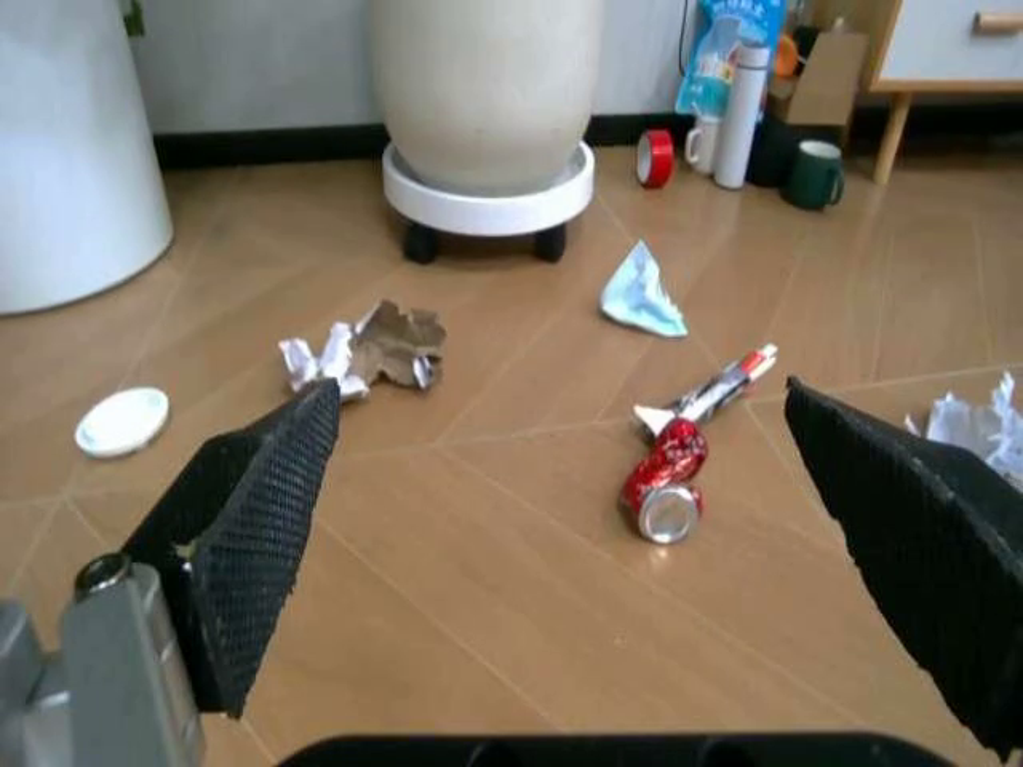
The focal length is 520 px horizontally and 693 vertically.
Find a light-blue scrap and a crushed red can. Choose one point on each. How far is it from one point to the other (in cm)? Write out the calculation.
Light-blue scrap: pixel (643, 296), depth ≈ 79.0 cm
Crushed red can: pixel (667, 475), depth ≈ 53.9 cm
Gap in the image plane ≈ 17.8 cm
Depth gap = 79.0 - 53.9 = 25.1 cm
Total distance = √(gap in the image plane² + depth gap²) = √(17.8² + 25.1²) = 30.8 cm
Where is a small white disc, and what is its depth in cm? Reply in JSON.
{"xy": [122, 419], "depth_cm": 62.6}
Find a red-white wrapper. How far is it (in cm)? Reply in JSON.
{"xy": [723, 385], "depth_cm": 64.0}
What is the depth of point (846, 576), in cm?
51.9
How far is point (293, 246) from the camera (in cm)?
95.1
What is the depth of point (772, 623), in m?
0.482
